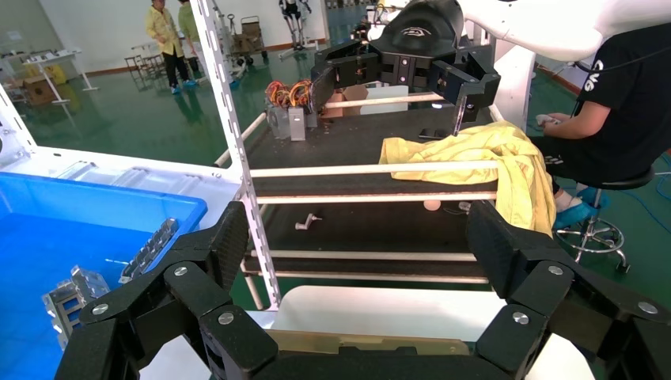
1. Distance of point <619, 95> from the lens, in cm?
About 122.1 cm
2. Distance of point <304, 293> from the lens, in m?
About 0.823 m
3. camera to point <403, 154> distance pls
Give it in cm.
About 128.4 cm
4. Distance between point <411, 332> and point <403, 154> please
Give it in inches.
About 28.6 in
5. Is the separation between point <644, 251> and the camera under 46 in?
No
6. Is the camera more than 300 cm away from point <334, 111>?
No
